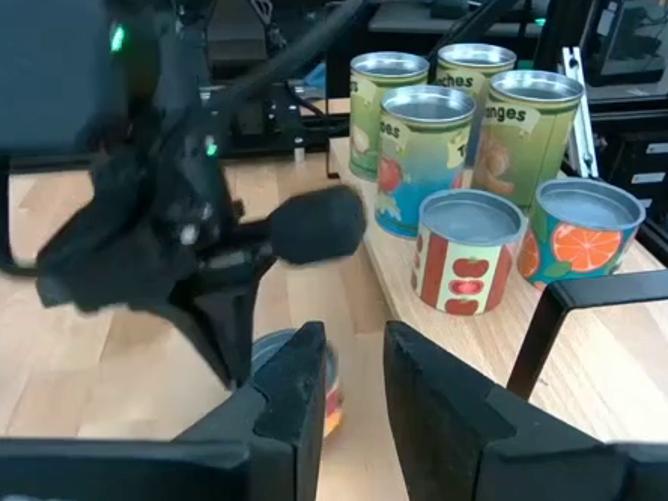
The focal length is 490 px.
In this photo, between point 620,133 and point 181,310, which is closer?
point 181,310

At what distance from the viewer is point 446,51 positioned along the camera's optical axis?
448 millimetres

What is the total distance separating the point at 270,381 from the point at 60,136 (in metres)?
0.107

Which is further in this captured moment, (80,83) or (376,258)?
(376,258)

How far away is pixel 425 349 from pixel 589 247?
258 millimetres

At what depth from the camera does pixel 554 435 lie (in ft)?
0.198

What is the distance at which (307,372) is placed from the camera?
7.8 cm

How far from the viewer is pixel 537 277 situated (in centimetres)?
33.8

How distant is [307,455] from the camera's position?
0.223ft

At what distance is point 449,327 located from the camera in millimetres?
313

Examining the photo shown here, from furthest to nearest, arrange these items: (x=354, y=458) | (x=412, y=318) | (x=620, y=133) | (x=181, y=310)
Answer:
(x=620, y=133), (x=412, y=318), (x=354, y=458), (x=181, y=310)

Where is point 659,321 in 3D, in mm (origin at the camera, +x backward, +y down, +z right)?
(-318, 45, 206)

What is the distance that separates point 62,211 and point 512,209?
438mm

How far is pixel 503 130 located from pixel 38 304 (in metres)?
0.396

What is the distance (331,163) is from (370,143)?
15.2 cm

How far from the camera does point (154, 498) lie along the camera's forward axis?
3.5 centimetres

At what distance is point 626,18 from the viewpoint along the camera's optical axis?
9.715ft

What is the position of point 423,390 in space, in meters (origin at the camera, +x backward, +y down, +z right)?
(-0.078, 0.022, 0.014)

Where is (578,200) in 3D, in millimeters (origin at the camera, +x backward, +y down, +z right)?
(-328, -33, 160)

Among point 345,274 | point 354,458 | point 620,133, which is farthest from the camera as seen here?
point 620,133

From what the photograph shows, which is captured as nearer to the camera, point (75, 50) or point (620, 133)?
point (75, 50)

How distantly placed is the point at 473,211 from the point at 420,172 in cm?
5.0

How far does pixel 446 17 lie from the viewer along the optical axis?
0.895 meters
